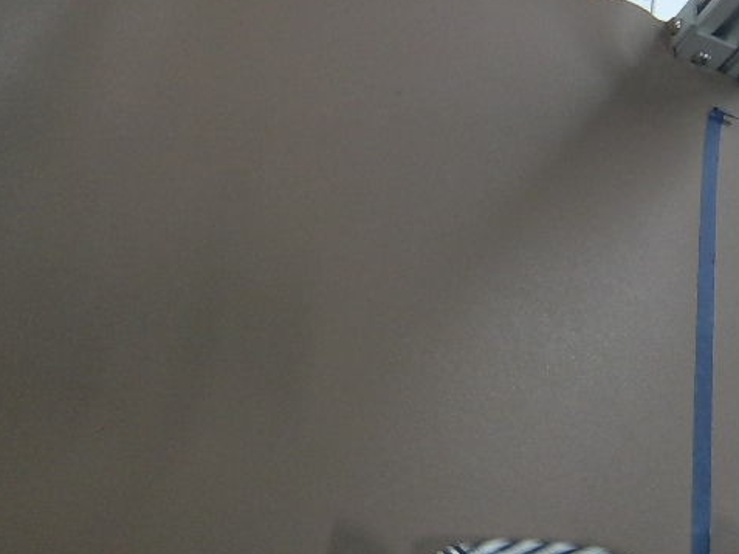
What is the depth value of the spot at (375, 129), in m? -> 0.376 m from the camera.
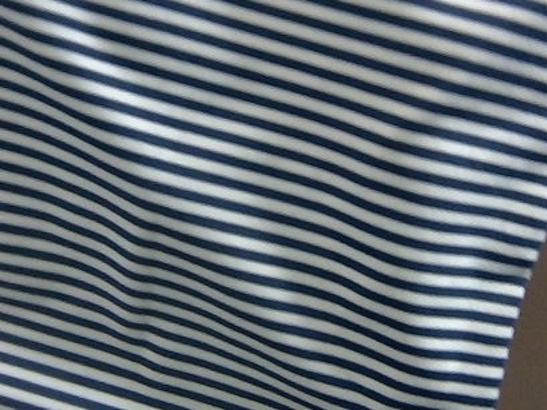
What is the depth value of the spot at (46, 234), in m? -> 0.202 m from the camera.
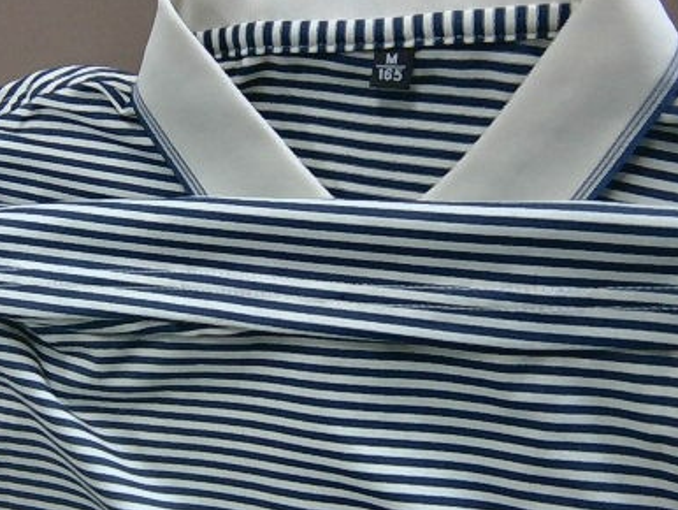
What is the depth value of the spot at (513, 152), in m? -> 0.279 m from the camera.
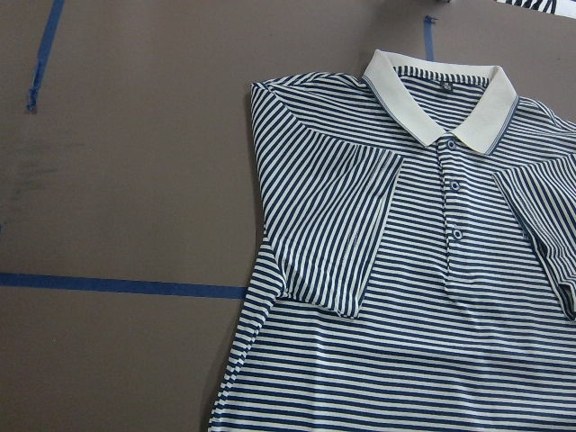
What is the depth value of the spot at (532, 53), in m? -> 0.526 m from the camera.
